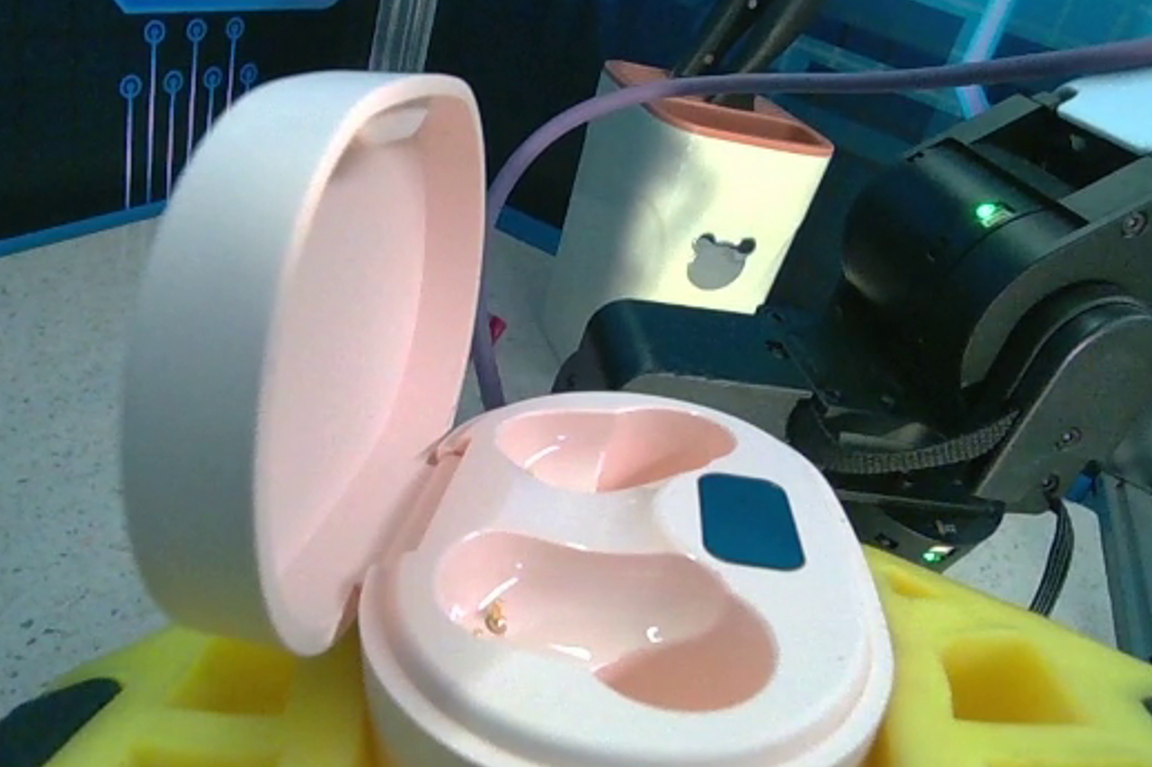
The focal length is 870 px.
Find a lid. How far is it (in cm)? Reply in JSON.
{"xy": [250, 327], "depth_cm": 4.8}
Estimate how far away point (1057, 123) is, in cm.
22.6
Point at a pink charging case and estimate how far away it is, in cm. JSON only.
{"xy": [610, 603], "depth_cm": 6.7}
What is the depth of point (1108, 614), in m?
0.54
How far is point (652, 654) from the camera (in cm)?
6.3
